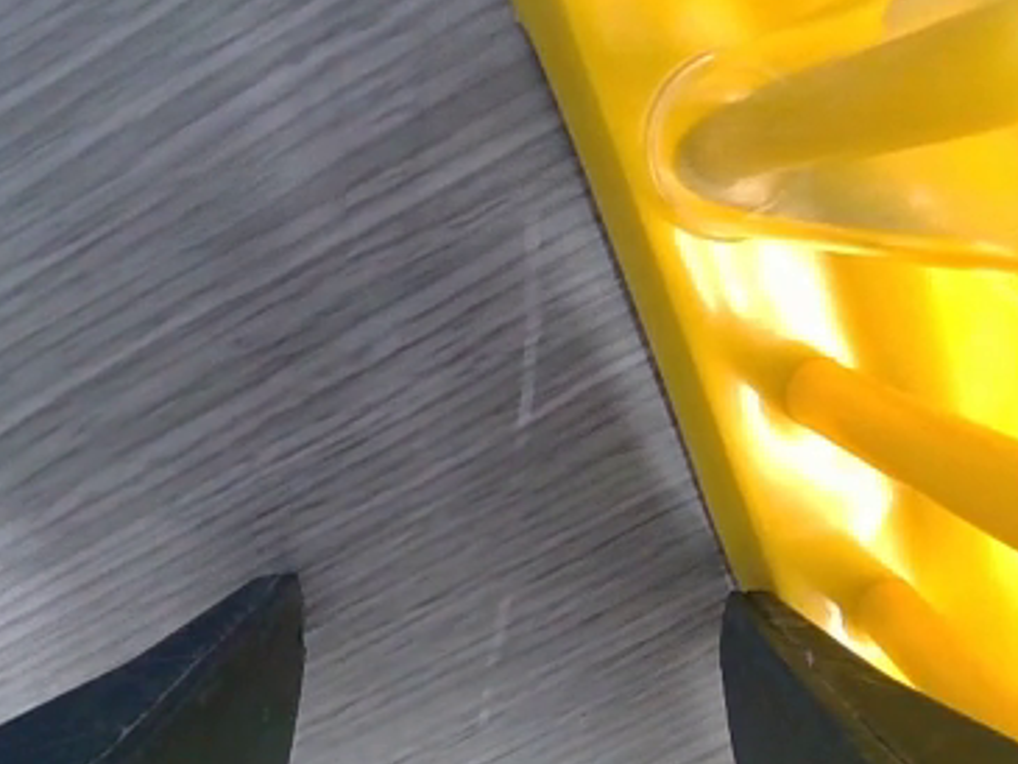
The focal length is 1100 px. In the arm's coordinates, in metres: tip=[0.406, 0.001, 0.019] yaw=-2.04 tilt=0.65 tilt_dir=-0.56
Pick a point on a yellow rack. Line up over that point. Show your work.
Yellow rack: pixel (944, 380)
Spot straight below the gripper: (506, 607)
Offset right in the image ~ 0.053 m
Offset up in the image ~ 0.034 m
Image right, in the arm's axes = (cos(yaw), sin(yaw)) = (cos(-2.04), sin(-2.04)) = (-0.452, -0.892)
Image up, in the arm's axes = (-sin(yaw), cos(yaw)) = (0.892, -0.452)
Move = offset right * image right + offset up * image up = 0.053 * (-0.452, -0.892) + 0.034 * (0.892, -0.452) = (0.006, -0.063) m
Goal = tip + move = (0.406, 0.001) + (0.006, -0.063) = (0.412, -0.062) m
Distance to move = sqrt(0.006**2 + (-0.063)**2) = 0.063 m
Lined up to begin with (within 0.02 m)? 0.063 >= 0.02, so no
